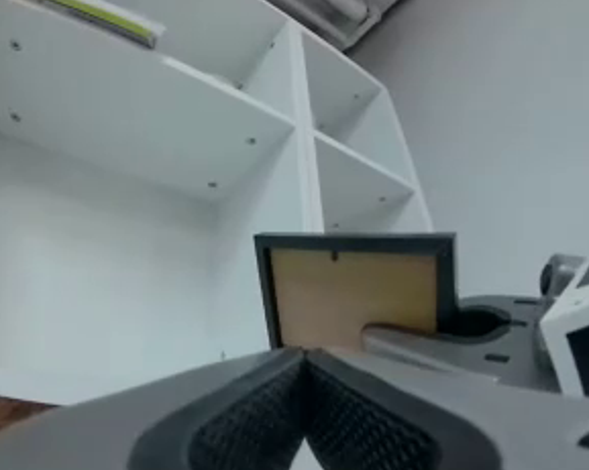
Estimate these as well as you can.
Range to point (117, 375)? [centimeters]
36.2 centimeters

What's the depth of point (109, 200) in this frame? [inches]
16.9 inches

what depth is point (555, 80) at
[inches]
24.7 inches

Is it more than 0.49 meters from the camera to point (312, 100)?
yes

